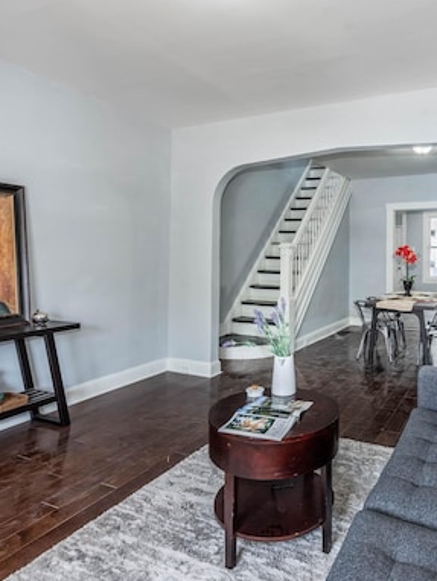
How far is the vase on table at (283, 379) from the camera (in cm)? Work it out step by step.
Edge pixels: (283, 356), (283, 399)
Actual span ~ 21.7 cm
Span in pixels = 399 - 356 = 43 px
Focal length ~ 460 px
Depth = focal length * actual span / span in pixels = 460 * 21.7 / 43 = 232.1 cm
